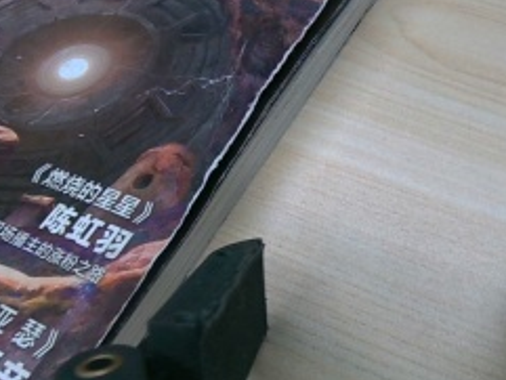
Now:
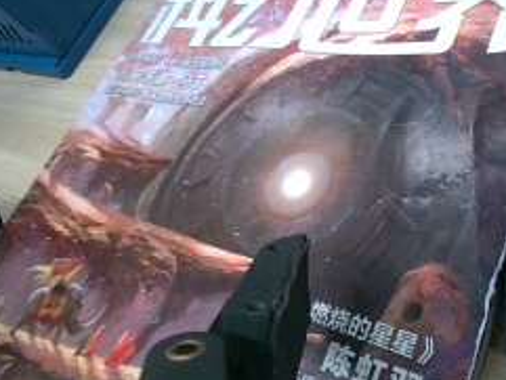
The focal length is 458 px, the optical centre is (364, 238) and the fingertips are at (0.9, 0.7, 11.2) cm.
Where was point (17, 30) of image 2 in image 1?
out of view
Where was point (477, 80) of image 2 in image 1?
[261, 11]
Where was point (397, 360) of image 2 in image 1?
[115, 219]
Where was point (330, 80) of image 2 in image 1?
out of view
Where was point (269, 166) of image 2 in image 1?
[50, 50]
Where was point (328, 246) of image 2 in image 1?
[85, 124]
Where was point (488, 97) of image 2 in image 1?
[265, 24]
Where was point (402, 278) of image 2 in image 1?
[143, 153]
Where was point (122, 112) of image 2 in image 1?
out of view
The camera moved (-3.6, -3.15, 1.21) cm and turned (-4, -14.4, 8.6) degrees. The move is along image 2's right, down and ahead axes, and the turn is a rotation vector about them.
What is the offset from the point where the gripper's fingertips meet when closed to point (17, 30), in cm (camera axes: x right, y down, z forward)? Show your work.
Same point in image 1: out of view, so can't triangulate
Estimated depth ≈ 20.7 cm
Right of the camera ≈ -15.8 cm
Down from the camera ≈ -9.5 cm
From the fingertips = (right, down, depth) - fingertips = (-15.8, -9.5, 20.7) - (0.9, 0.7, 11.2) = (-16.7, -10.2, 9.5) cm
Between the fingers? no
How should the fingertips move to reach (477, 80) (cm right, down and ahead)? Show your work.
Same point in image 1: (261, 11)
Lens distortion: small
Without the rotation = (261, 11) rotated by (4, 14.4, -8.6) degrees = (341, -12)
Shift in x = 341 - 477 = -136 px
Pixels from centre = 341 - 364 = -23 px
Depth = (focal length * move right - pixels from centre * move ahead) / shift = (458 * (-3.6) - (-23) * 1.21) / (-136) = (-1648.8 - (-27.83)) / (-136) = -1620.97 / (-136) = 11.9 cm
Right of the camera = (x - centre x) * depth / focal length = (477 - 364) * 11.9 / 458 = 2.9 cm
Down from the camera = (y - centre y) * depth / focal length = (80 - 238) * 11.9 / 458 = -4.1 cm
From the fingertips = (right, down, depth) - fingertips = (2.9, -4.1, 11.9) - (0.9, 0.7, 11.2) = (2.0, -4.8, 0.7) cm
Between the fingers? no
